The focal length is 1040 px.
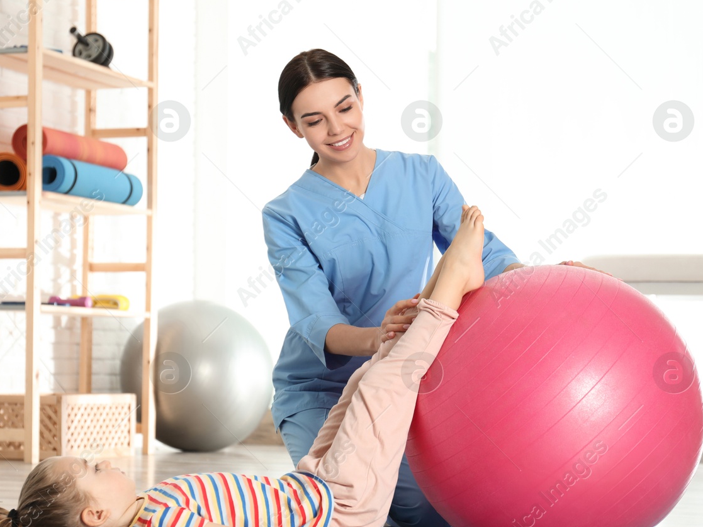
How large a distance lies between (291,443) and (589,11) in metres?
3.09

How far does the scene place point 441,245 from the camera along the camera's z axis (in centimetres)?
248

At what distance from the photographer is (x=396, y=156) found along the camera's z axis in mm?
2421

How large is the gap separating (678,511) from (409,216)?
1.09 m

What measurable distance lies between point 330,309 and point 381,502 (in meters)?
0.48

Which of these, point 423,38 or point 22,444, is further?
point 423,38

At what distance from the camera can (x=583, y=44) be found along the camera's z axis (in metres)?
4.72

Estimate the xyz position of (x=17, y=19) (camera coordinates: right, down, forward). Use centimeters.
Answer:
(-140, -102, 430)

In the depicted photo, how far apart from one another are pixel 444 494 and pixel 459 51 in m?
3.45

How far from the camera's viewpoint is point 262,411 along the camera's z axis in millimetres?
4688

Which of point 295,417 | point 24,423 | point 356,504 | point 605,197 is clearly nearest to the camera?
point 356,504

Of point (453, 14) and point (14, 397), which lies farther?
point (453, 14)

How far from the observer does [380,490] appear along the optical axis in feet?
6.14

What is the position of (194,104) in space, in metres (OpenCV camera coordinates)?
(-0.84, -0.85, 5.54)

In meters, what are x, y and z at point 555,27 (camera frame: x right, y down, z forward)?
(0.92, -1.07, 4.76)

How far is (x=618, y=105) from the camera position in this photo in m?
4.65

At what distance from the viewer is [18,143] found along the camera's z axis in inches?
162

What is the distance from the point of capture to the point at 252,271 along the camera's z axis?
17.7 ft

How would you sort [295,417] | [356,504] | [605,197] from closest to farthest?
[356,504]
[295,417]
[605,197]

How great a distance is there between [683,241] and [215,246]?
2346mm

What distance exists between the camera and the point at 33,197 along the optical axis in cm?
389

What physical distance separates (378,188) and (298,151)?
2.93 m

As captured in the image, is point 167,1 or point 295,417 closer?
point 295,417
